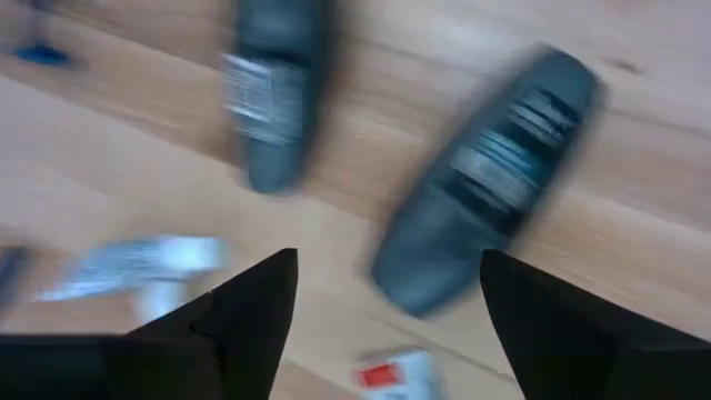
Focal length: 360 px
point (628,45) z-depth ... 13.8 centimeters
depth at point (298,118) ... 15.4 centimeters
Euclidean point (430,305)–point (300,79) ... 10.3 centimeters
